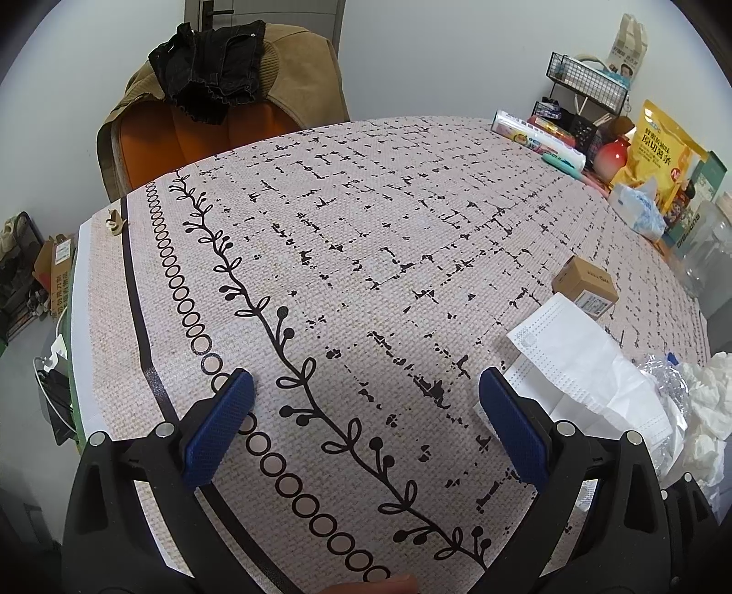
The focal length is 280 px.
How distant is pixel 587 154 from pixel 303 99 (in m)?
0.74

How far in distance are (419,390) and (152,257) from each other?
0.607 feet

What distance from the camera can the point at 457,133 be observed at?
1.247ft

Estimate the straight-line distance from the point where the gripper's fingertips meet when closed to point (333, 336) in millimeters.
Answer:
21

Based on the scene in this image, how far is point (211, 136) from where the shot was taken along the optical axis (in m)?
0.48

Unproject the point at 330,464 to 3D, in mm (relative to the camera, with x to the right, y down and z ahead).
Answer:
(-14, 70, 98)

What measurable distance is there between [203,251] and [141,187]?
0.15m

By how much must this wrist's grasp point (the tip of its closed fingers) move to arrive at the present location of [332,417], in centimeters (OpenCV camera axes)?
(-1.4, 1.9, -1.9)

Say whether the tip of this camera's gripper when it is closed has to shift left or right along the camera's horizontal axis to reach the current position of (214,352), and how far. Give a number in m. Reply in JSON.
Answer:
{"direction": "left", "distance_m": 0.073}

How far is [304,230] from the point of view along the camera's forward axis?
0.597ft

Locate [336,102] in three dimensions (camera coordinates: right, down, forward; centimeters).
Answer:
(-5.9, -37.9, 46.5)

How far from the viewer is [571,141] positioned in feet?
1.30

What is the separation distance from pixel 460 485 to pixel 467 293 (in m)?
0.11

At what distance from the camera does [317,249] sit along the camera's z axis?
0.565 ft

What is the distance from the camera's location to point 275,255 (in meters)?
0.17

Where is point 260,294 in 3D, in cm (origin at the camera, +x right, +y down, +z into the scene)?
(-5.7, 0.1, 14.5)

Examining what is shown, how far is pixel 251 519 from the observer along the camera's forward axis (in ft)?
0.25

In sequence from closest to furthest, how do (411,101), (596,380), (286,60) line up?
(596,380), (286,60), (411,101)

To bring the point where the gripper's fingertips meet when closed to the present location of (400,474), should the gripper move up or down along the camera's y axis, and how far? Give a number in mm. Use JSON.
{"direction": "down", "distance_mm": 41}

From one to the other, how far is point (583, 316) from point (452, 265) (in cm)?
9.2

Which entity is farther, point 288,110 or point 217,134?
point 217,134

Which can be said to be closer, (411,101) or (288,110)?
(288,110)

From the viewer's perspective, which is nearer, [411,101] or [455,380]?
[455,380]

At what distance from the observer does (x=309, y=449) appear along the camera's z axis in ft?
0.33

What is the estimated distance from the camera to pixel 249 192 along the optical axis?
0.663 feet

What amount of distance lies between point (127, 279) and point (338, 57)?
69.99 inches

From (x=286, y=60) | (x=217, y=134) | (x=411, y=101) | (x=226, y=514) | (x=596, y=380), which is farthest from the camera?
(x=411, y=101)
